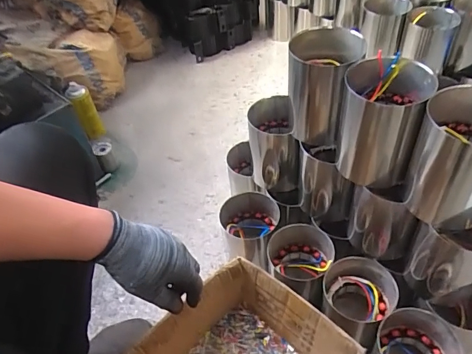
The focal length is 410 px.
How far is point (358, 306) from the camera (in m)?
0.71
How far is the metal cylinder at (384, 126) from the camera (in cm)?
64.8
